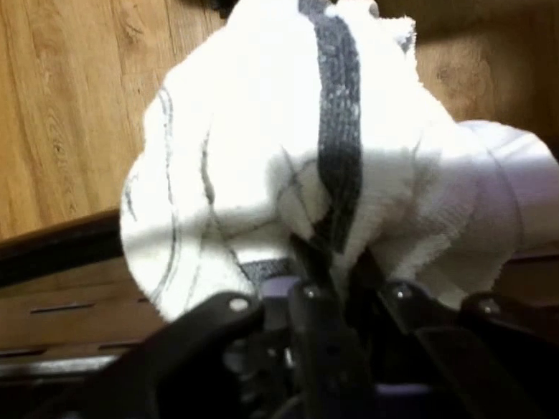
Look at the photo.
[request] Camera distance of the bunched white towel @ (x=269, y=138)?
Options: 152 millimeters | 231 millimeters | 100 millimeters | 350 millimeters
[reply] 152 millimeters
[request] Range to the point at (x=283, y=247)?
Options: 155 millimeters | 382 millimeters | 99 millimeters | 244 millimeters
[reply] 155 millimeters
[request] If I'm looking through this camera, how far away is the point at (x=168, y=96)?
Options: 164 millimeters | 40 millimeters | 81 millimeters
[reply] 164 millimeters
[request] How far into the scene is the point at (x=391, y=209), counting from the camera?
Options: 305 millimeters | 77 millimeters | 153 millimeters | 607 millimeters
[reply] 153 millimeters
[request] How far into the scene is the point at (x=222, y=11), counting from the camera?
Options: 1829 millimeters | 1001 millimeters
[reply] 1001 millimeters
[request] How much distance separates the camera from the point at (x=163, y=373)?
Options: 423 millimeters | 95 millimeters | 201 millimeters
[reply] 95 millimeters
